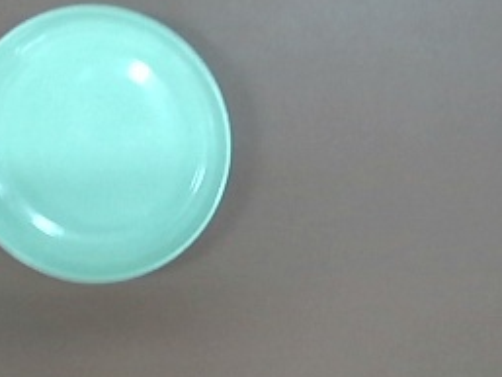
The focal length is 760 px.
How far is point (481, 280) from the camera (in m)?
0.585
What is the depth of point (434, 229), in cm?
57.8
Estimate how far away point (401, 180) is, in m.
0.571
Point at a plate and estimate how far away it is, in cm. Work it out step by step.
Location: (92, 125)
Edge pixels: (92, 4), (92, 282)
Span in pixels = 282 − 4 = 278 px
Physical span ≈ 20.0 cm
Depth = focal length × physical span ÷ span in pixels = 760 × 20.0 ÷ 278 = 54.7 cm
